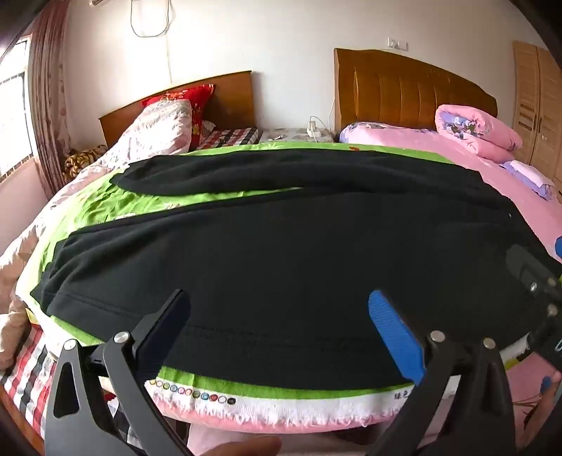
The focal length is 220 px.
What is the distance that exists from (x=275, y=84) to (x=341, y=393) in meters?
1.73

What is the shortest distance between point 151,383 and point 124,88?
7.218 ft

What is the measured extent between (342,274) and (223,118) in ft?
5.40

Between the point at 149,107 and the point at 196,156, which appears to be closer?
the point at 196,156

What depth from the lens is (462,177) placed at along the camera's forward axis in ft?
1.11

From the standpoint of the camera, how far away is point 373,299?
10.4 centimetres

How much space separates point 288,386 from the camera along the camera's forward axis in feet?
0.40

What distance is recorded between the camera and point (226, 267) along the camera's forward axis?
0.20m

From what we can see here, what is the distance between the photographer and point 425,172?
33.6 centimetres

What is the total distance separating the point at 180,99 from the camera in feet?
3.71

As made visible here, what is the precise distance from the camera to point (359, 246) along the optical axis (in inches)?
8.40

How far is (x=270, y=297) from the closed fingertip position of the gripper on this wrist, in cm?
5.0

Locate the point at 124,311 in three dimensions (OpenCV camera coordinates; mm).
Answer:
(-152, 78, 162)

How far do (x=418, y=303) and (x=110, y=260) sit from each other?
34.4 centimetres

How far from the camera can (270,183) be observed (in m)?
0.33

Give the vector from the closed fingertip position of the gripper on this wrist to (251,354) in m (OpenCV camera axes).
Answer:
(-0.021, 0.054, 0.008)

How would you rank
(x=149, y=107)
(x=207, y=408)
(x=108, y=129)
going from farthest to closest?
(x=108, y=129) > (x=149, y=107) > (x=207, y=408)

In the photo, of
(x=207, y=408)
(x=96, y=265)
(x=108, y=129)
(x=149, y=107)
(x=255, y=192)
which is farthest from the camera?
(x=108, y=129)

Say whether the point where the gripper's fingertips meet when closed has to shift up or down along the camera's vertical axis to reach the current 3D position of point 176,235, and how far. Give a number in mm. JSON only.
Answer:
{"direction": "up", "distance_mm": 30}

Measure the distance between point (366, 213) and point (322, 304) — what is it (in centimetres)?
13.8

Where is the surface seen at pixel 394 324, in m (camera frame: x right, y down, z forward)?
(0.050, 0.041, 0.079)

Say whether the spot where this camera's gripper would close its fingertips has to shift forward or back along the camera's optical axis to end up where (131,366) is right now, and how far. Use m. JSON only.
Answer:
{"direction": "back", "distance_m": 0.079}

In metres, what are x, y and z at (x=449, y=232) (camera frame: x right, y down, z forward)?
(0.214, 0.001, 0.213)

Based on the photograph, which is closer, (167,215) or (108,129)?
(167,215)

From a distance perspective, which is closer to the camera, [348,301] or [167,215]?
[348,301]

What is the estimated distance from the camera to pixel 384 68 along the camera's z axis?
1106mm

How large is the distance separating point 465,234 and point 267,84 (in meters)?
1.63
